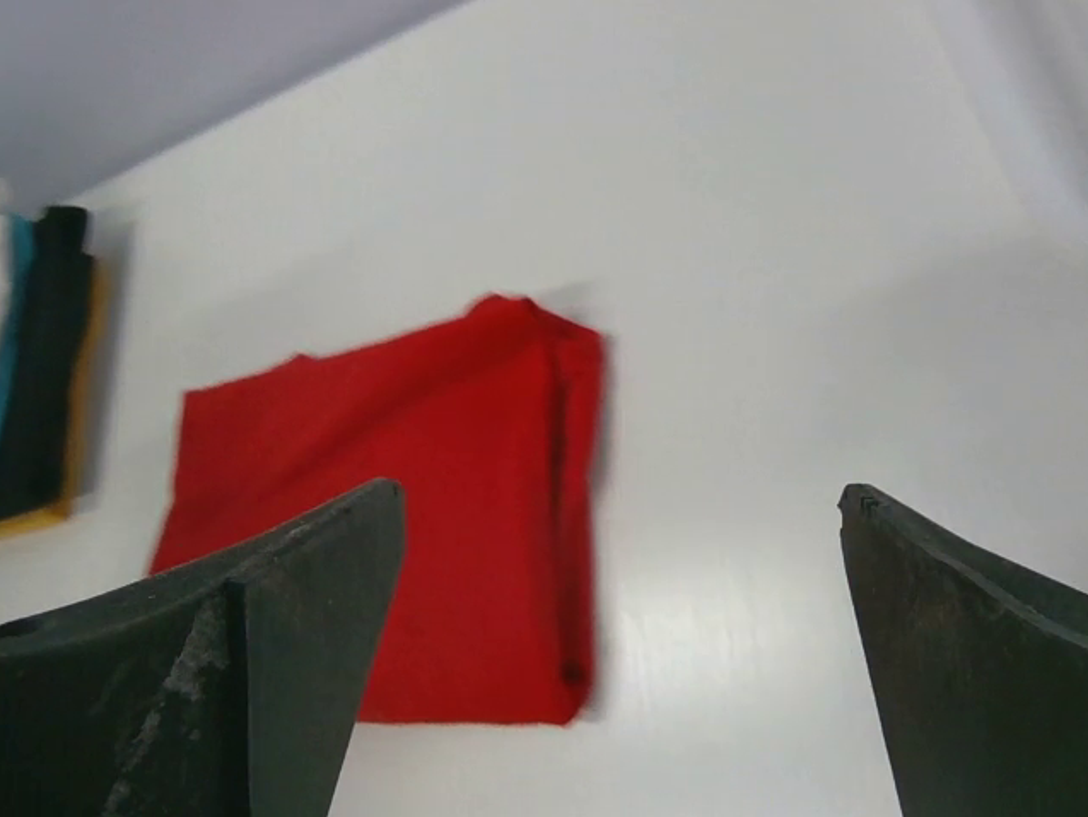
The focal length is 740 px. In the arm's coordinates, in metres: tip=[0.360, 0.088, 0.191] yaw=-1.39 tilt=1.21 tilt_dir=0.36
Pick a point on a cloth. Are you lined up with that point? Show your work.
Cloth: pixel (455, 409)
Spot straight below the gripper: (821, 571)
Gap right in the picture ≈ -0.183 m
Gap up in the picture ≈ 0.087 m
Picture right, in the arm's axes = (cos(yaw), sin(yaw)) = (cos(-1.39), sin(-1.39)) = (0.180, -0.984)
Picture up, in the arm's axes = (-sin(yaw), cos(yaw)) = (0.984, 0.180)
Move = gap right × picture right + gap up × picture up = -0.183 × (0.180, -0.984) + 0.087 × (0.984, 0.180) = (0.053, 0.196) m
Goal = tip + move = (0.360, 0.088) + (0.053, 0.196) = (0.413, 0.284) m
Length of the move = √(0.053² + 0.196²) = 0.203 m
Lined up (within 0.02 m)? 0.203 ≥ 0.02, so no
